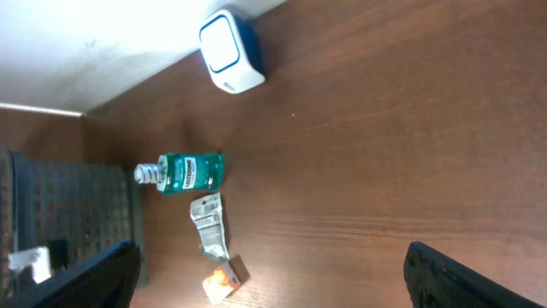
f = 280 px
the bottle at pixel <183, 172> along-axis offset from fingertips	36.6 centimeters
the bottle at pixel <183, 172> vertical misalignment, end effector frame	16.7 centimeters down
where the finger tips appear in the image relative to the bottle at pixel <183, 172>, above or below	below
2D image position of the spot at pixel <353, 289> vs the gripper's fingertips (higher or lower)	lower
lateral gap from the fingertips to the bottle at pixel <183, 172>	16.0 centimeters to the left
